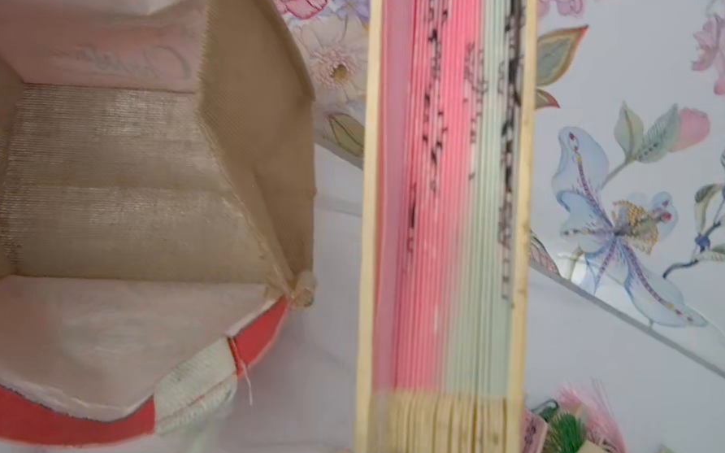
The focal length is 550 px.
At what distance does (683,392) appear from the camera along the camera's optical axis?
0.531 m

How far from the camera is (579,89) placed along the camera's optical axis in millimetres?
534

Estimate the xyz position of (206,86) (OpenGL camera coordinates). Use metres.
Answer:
(-0.072, 0.061, -0.246)

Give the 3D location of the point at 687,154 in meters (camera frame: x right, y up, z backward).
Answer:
(0.305, 0.065, -0.512)

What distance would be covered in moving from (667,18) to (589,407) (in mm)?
326

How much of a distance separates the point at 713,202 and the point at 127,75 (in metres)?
0.525

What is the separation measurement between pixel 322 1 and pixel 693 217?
448 millimetres

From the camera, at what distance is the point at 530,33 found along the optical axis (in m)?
0.105

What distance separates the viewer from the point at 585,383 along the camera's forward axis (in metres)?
0.514

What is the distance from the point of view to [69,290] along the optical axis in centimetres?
39.8

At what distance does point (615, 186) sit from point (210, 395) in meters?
0.463

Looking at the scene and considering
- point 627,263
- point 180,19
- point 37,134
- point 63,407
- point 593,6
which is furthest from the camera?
point 627,263

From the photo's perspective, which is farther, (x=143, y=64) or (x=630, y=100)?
(x=630, y=100)

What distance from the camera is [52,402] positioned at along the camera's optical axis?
24.0 centimetres

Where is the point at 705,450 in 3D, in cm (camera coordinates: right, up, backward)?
(30.0, -18.1, -49.2)

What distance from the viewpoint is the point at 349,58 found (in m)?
0.640

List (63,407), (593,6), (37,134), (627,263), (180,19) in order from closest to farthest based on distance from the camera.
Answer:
(63,407) → (180,19) → (37,134) → (593,6) → (627,263)

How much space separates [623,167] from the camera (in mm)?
547

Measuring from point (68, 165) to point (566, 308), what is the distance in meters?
0.479

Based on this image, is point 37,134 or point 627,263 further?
point 627,263

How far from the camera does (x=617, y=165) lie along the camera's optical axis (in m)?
0.550

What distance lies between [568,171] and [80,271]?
470 millimetres

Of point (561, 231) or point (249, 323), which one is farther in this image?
point (561, 231)
